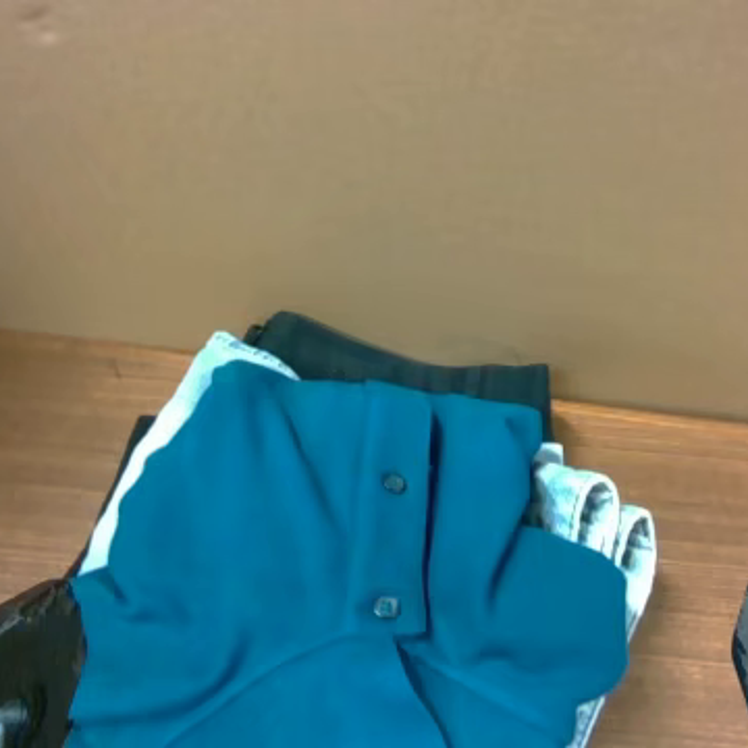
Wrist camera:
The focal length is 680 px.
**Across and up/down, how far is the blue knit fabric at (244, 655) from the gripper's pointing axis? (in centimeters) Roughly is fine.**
7 cm left, 15 cm down.

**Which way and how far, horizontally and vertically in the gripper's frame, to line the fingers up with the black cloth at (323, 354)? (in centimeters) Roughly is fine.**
6 cm left, 12 cm down.

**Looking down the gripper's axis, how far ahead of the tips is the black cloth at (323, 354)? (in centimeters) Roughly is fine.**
35 cm.

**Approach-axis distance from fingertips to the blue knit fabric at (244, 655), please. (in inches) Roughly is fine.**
5 in.

